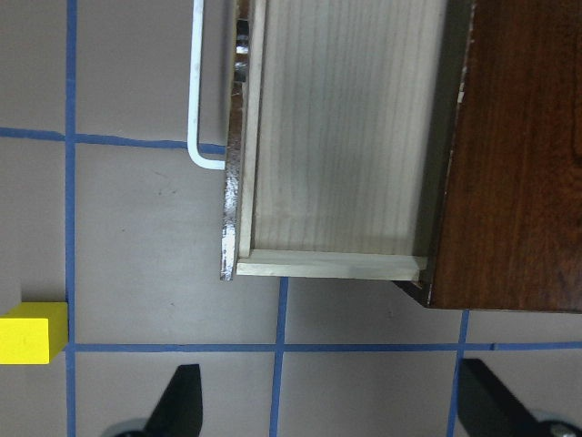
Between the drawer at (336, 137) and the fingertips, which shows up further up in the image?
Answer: the drawer at (336, 137)
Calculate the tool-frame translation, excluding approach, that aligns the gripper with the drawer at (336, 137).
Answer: 2.4 cm to the right, then 10.6 cm up
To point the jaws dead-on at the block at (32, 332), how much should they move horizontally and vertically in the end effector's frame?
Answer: 28.1 cm to the left, then 8.7 cm down
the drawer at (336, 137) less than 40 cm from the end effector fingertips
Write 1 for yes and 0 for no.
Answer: 1
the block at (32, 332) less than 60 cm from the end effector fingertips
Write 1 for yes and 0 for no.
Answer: 1
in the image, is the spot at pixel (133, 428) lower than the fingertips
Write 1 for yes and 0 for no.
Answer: 1
